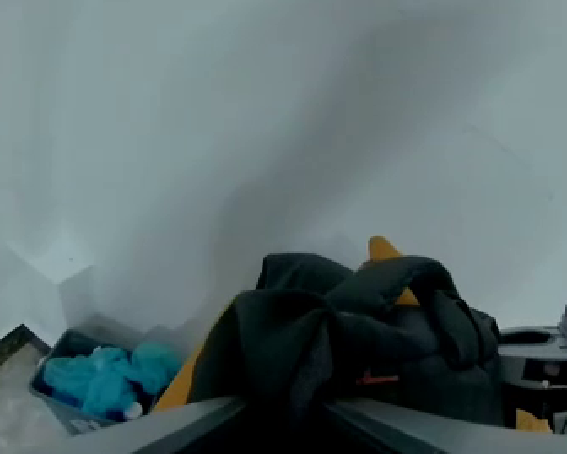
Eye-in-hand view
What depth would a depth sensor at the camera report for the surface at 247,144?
0.401 meters.
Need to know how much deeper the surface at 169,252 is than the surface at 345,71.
0.146 meters.
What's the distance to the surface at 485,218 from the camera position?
0.367 meters.
